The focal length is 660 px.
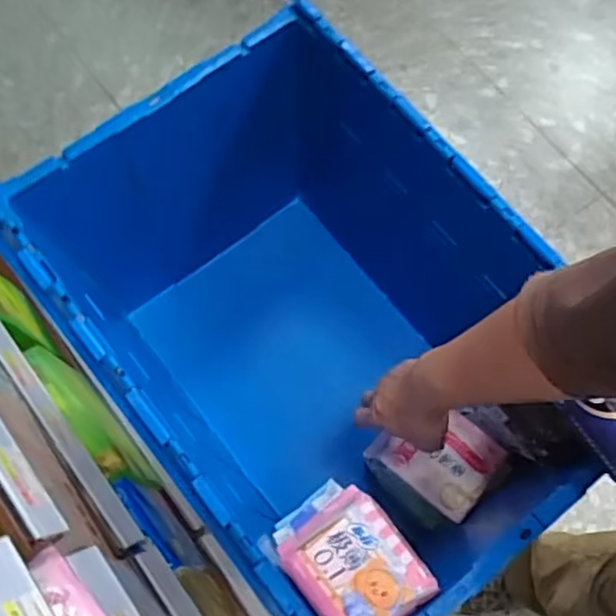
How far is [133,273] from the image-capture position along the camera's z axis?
962mm

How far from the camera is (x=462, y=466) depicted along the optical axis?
75.7 cm

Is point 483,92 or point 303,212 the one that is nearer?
point 303,212

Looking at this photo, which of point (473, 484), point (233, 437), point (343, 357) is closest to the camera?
point (473, 484)

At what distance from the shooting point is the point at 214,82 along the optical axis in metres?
0.770

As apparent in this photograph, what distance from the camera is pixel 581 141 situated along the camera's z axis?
174.6 cm

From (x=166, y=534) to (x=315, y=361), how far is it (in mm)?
351

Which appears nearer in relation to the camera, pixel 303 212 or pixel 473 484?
pixel 473 484

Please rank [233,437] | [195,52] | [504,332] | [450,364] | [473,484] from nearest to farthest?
[504,332] < [450,364] < [473,484] < [233,437] < [195,52]

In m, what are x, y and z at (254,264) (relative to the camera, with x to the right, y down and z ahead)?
(-0.084, -0.067, 1.050)

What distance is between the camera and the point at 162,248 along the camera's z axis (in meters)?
0.958

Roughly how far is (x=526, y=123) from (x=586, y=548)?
1173 mm

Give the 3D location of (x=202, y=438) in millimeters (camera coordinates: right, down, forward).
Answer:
(-151, 189, 944)

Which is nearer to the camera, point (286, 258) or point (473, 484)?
point (473, 484)

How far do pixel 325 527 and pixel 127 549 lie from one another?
1.347 ft

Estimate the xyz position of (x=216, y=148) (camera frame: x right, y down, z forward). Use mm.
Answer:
(-118, -207, 878)

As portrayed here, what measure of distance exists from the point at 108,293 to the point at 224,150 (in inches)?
10.20

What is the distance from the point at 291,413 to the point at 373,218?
13.23 inches

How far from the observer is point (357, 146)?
2.711 feet

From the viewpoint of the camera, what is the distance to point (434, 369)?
1.914ft

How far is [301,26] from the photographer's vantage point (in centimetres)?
75.2

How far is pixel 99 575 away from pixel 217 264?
52.1cm

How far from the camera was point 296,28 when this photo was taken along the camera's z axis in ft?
2.466
